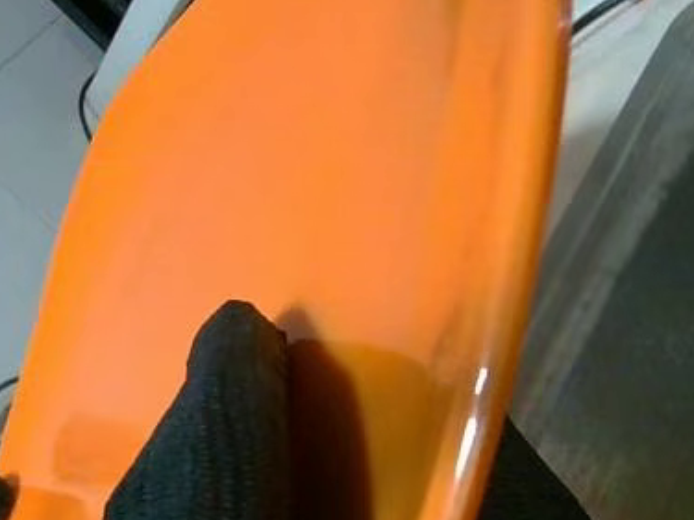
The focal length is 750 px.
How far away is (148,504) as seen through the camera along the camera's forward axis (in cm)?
6.1

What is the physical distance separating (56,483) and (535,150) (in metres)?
0.19

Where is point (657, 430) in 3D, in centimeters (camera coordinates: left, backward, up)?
(-10.2, -25.2, -5.6)

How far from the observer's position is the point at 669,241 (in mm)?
275

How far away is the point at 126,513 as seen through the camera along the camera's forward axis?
0.06 metres

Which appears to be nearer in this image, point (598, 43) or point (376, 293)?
point (376, 293)

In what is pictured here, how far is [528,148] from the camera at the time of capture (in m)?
0.06

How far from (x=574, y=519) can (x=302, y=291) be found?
53 mm

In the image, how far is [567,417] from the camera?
9.45 inches

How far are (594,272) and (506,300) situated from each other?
8.46 inches

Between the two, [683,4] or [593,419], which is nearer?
[593,419]

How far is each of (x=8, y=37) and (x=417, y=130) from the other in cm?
89.1

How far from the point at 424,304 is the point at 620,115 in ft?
0.94

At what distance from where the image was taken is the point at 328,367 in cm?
9.0

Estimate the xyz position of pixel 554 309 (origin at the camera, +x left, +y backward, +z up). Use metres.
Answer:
(-0.071, -0.263, -0.017)

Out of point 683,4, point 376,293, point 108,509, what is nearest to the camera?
point 108,509

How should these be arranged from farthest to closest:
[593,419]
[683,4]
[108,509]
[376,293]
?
[683,4]
[593,419]
[376,293]
[108,509]

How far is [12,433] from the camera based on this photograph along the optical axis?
0.827 ft

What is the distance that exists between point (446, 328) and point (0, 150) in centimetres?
86.9

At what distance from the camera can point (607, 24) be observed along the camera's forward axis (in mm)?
420

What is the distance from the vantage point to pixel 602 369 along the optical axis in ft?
0.82

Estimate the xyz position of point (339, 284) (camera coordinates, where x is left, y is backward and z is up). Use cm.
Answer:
(0.1, -9.9, -0.3)

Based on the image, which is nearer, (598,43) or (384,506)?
(384,506)
